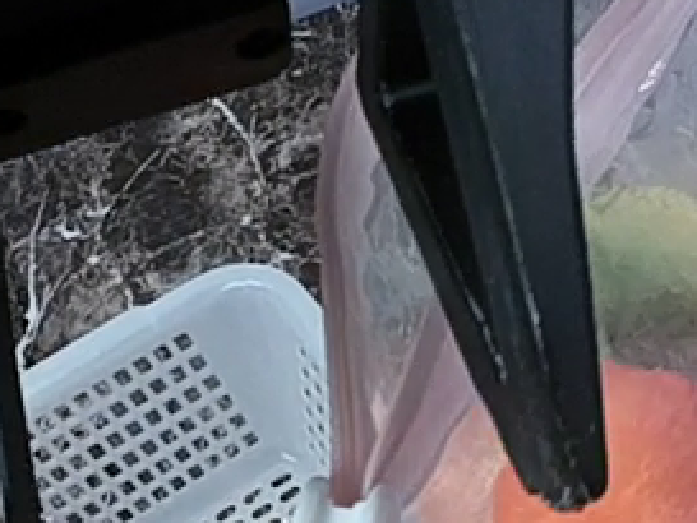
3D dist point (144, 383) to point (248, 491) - 0.08 m
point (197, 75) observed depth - 0.12 m
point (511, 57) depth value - 0.07 m
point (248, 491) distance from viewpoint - 0.41 m
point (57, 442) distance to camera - 0.37 m
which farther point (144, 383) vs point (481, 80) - point (144, 383)
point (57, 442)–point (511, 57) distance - 0.34 m
